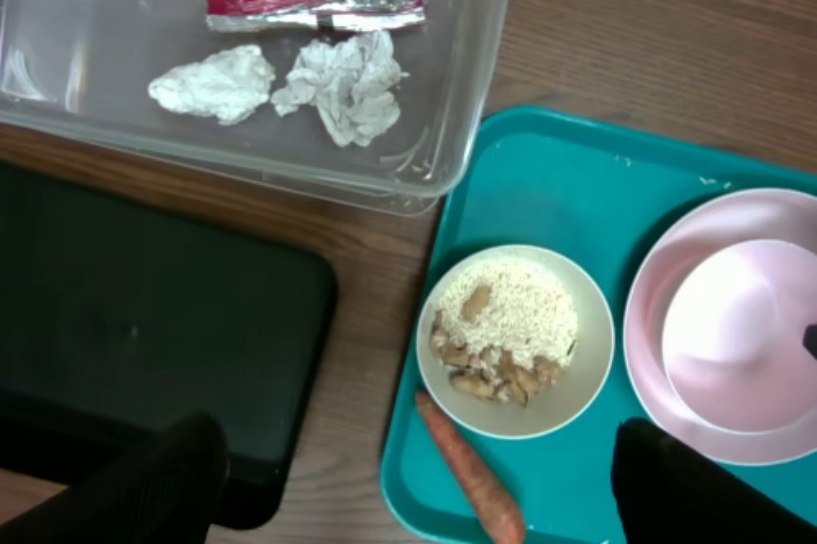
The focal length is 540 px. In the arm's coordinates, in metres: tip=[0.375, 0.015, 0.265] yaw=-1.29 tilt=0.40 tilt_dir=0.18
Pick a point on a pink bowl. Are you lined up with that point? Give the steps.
Pink bowl: at (750, 215)
Spot straight below the gripper: (405, 275)
Error right in the image ~ 0.230 m
Error up in the image ~ 0.043 m
Image right, in the arm's axes = (cos(yaw), sin(yaw)) = (cos(-1.29), sin(-1.29)) = (0.277, -0.961)
Image up, in the arm's axes = (-sin(yaw), cos(yaw)) = (0.961, 0.277)
Move = error right * image right + error up * image up = 0.230 * (0.277, -0.961) + 0.043 * (0.961, 0.277) = (0.105, -0.209) m
New position = tip + move = (0.375, 0.015) + (0.105, -0.209) = (0.480, -0.194) m
Length of the move = sqrt(0.105**2 + (-0.209)**2) = 0.234 m
Lined up (within 0.02 m)? 0.234 >= 0.02, so no
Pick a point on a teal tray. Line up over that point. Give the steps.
Teal tray: at (578, 185)
Spot straight below the gripper: (405, 275)
Error right in the image ~ 0.117 m
Error up in the image ~ 0.062 m
Image right, in the arm's axes = (cos(yaw), sin(yaw)) = (cos(-1.29), sin(-1.29)) = (0.277, -0.961)
Image up, in the arm's axes = (-sin(yaw), cos(yaw)) = (0.961, 0.277)
Move = error right * image right + error up * image up = 0.117 * (0.277, -0.961) + 0.062 * (0.961, 0.277) = (0.092, -0.095) m
New position = tip + move = (0.375, 0.015) + (0.092, -0.095) = (0.467, -0.080) m
Length of the move = sqrt(0.092**2 + (-0.095)**2) = 0.132 m
Already lined up (within 0.02 m)? 0.132 >= 0.02, so no
